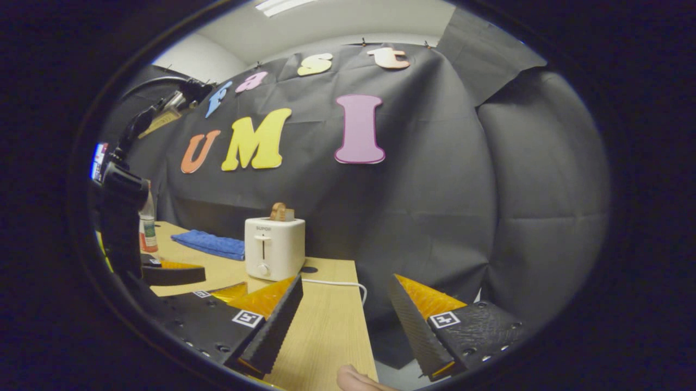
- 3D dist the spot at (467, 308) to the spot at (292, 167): 0.642 m
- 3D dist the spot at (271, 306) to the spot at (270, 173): 0.625 m
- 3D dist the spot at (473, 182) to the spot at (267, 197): 0.738 m
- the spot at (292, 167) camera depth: 0.605 m
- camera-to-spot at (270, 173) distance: 0.620 m
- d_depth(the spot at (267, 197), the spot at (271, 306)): 0.528 m
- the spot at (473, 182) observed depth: 0.475 m
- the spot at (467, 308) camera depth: 0.061 m
